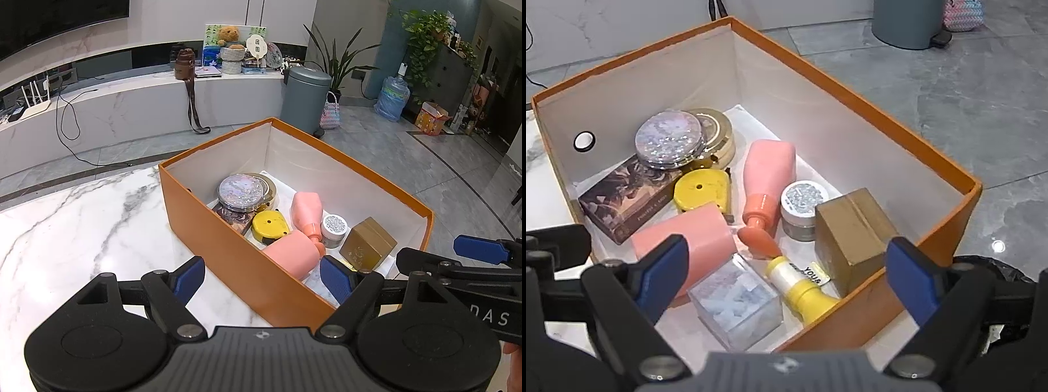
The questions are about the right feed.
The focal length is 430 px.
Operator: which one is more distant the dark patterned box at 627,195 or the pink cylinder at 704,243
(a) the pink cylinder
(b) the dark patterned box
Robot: b
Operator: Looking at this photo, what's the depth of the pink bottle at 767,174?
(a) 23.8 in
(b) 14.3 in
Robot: b
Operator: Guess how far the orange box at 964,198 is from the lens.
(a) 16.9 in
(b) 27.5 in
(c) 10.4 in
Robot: c
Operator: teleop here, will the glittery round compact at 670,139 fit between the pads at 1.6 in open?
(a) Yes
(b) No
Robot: b
